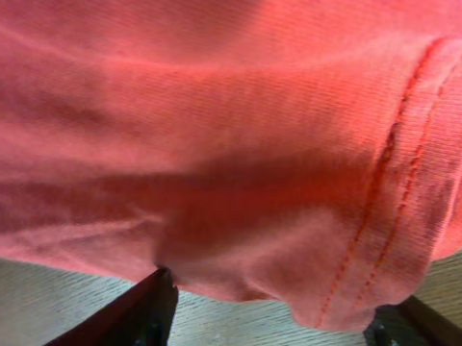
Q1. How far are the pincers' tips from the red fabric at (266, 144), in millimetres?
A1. roughly 47 mm

